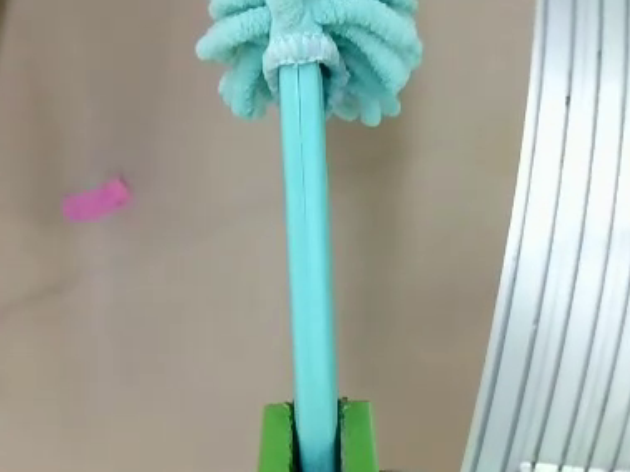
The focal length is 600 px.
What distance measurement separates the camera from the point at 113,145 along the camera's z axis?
421 mm

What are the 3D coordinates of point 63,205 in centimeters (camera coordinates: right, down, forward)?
(-18.6, -2.4, 42.4)

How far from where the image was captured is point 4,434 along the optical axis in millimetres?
428

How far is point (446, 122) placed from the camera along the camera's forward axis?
0.407 meters

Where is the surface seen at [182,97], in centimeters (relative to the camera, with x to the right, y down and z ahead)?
(-9.4, -10.0, 41.8)

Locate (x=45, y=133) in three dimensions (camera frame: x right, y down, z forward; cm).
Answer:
(-20.3, -8.0, 42.5)

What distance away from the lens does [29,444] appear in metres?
0.427

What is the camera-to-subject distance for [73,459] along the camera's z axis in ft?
1.393

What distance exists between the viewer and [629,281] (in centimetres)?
53.5

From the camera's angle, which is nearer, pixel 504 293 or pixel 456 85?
pixel 456 85

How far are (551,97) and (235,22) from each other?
48.8cm

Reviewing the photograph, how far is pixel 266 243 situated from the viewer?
0.414 m

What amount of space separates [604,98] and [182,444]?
49.5cm

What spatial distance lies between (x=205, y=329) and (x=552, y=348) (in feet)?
1.084

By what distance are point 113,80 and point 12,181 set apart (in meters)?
0.112

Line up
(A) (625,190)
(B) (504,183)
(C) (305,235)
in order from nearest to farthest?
(C) (305,235) → (B) (504,183) → (A) (625,190)

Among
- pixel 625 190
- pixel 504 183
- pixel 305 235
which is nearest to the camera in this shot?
pixel 305 235

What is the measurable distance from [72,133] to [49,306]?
0.433ft

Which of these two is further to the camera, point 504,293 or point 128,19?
point 504,293

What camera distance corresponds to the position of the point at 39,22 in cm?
42.5

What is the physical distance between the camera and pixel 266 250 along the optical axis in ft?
1.360

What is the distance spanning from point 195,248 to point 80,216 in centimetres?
9.2
